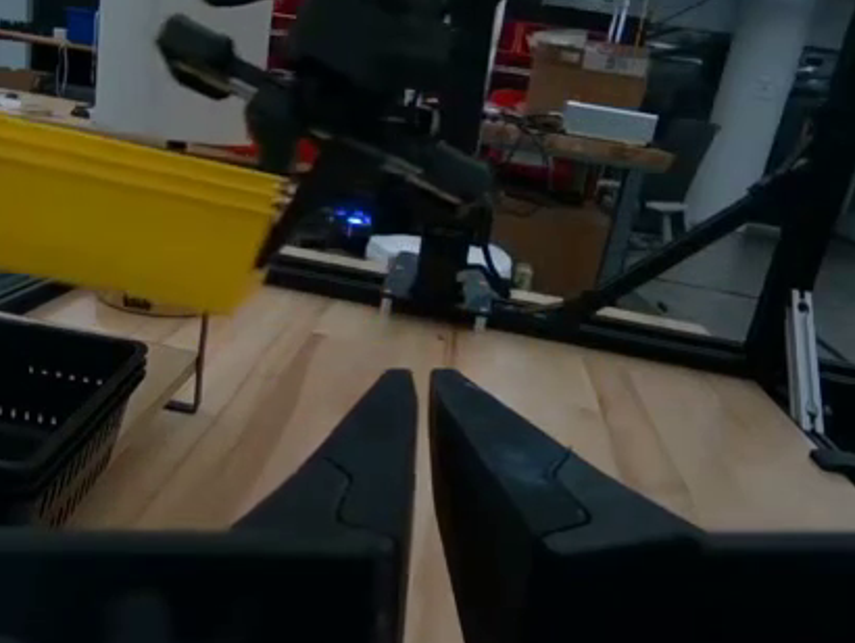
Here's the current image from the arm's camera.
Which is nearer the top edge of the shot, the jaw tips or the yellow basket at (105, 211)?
the yellow basket at (105, 211)
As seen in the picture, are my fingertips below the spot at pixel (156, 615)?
no
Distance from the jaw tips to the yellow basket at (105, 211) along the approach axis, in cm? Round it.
22 centimeters
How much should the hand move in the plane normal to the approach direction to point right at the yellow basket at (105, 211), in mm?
left 136 millimeters and down 21 millimeters
